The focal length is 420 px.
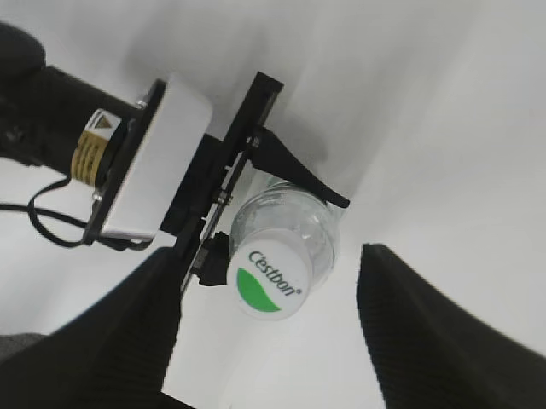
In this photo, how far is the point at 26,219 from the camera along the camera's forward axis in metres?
0.373

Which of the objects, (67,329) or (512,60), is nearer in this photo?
(67,329)

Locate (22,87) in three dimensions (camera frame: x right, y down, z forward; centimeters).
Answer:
(-14.0, -5.6, 23.4)

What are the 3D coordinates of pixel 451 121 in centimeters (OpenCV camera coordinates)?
(12.8, -4.9, 30.5)

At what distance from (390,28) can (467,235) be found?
16.2 cm

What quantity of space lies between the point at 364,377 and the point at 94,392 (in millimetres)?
318

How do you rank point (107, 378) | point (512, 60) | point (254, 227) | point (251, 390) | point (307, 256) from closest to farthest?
1. point (107, 378)
2. point (307, 256)
3. point (254, 227)
4. point (512, 60)
5. point (251, 390)

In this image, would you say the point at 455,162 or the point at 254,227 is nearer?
the point at 254,227

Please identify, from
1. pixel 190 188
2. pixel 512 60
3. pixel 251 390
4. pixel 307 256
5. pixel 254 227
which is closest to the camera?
pixel 307 256

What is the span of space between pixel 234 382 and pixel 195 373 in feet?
0.113

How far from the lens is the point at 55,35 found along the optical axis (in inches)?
13.61

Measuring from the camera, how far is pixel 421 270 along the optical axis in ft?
1.058

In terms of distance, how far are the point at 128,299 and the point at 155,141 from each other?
0.102 m

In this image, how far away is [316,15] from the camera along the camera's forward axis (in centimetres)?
30.9

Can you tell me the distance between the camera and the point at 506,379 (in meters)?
0.061

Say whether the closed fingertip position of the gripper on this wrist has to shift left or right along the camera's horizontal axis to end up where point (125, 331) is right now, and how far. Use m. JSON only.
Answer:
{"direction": "left", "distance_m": 0.027}

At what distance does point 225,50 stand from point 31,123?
0.150 m

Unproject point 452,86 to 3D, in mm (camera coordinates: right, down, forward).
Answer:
(127, -73, 301)

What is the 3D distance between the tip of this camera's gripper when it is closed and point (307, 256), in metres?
0.042

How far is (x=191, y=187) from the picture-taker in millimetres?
233

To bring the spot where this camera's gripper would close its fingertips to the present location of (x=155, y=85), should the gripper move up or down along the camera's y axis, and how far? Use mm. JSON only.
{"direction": "up", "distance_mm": 70}

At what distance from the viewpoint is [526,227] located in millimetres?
305

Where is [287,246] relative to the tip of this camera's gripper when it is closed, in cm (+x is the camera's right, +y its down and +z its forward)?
(0.6, -0.4, 3.5)

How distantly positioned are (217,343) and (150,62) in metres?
0.240

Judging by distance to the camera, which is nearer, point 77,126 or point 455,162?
point 77,126

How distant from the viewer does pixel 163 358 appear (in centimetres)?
10.3

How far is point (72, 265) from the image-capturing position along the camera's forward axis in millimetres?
371
